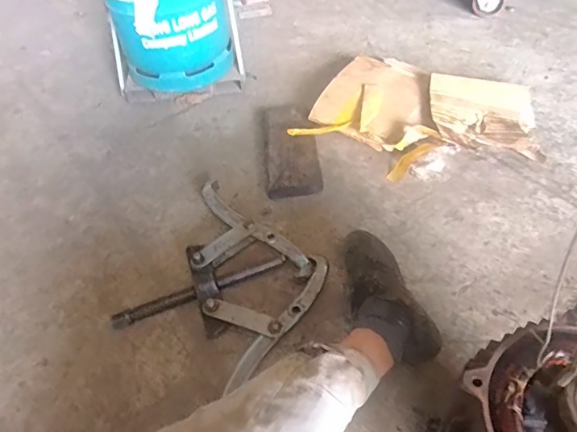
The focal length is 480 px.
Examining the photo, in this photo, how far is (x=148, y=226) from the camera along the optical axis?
3.382 ft

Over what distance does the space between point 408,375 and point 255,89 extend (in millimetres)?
901

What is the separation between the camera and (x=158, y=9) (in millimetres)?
1097

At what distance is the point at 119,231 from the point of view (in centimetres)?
103.0

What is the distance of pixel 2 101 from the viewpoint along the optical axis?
1439mm

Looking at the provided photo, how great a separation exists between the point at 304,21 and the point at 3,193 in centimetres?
105.0

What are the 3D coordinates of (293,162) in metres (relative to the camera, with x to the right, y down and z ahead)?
(0.012, -0.122, 1.095)

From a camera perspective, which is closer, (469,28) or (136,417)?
(136,417)

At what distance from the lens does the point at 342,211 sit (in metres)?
1.013

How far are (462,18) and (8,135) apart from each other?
4.645 feet

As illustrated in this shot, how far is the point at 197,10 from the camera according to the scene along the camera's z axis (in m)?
1.147

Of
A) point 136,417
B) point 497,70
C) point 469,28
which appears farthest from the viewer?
point 469,28

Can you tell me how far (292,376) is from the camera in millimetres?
616

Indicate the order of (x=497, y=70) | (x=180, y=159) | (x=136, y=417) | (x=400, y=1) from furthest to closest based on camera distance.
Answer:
(x=400, y=1), (x=497, y=70), (x=180, y=159), (x=136, y=417)

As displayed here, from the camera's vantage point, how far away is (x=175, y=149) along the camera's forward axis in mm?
1204

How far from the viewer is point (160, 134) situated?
124.0 centimetres

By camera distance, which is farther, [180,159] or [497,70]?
[497,70]

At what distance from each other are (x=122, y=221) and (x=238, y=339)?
40.8 cm

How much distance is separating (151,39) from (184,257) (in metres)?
0.554

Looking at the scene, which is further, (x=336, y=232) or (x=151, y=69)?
(x=151, y=69)

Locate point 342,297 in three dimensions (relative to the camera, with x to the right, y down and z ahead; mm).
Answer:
(100, 149, 879)

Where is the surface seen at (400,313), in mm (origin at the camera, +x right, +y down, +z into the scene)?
(175, 151, 745)

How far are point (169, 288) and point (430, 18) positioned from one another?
122.5 cm
